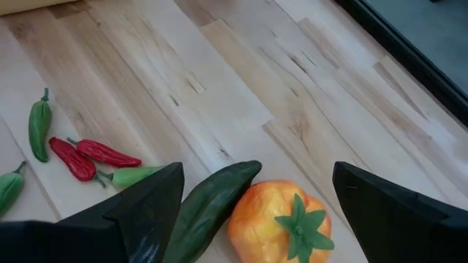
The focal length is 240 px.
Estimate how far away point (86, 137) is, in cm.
22.4
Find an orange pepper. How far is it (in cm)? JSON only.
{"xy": [259, 237], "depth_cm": 16.6}
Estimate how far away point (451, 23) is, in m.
2.007
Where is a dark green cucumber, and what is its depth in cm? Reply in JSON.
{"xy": [208, 204], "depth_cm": 19.8}
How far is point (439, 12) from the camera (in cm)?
203.2
